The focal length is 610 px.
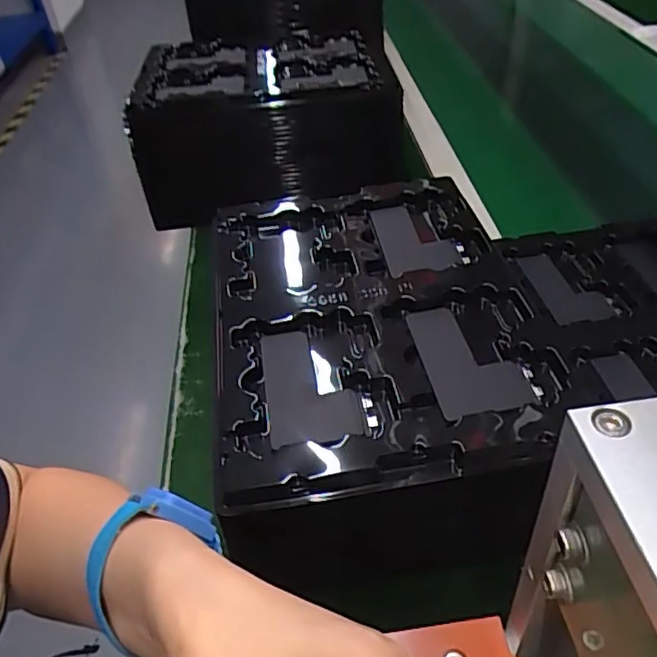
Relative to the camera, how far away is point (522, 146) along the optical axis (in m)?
1.586

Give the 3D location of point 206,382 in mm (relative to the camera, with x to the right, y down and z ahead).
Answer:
(-105, 47, 522)

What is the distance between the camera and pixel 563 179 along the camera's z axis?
5.421 ft

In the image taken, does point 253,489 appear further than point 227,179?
No

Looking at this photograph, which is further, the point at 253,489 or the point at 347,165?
the point at 347,165

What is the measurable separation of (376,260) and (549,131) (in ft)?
4.081

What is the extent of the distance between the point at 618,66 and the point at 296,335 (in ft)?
3.175

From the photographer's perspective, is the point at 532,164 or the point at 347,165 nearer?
the point at 347,165

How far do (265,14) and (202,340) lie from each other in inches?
20.72

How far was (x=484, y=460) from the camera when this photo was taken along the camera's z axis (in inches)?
12.62

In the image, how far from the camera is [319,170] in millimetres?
748

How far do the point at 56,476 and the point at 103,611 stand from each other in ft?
0.378

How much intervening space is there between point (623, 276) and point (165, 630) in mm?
470

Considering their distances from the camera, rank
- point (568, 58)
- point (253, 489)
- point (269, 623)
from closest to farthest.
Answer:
point (269, 623) < point (253, 489) < point (568, 58)

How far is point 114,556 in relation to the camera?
0.265 metres

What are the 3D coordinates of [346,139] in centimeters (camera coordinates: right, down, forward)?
(2.1, -22.0, 70.7)

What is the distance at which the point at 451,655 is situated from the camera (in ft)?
0.808

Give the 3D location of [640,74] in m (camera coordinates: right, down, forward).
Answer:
(0.515, -0.419, 1.003)

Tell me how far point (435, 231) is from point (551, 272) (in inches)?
5.72

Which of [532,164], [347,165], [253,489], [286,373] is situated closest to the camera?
[253,489]

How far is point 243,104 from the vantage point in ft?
2.104

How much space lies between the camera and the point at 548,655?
23.4 centimetres

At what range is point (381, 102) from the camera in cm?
64.9
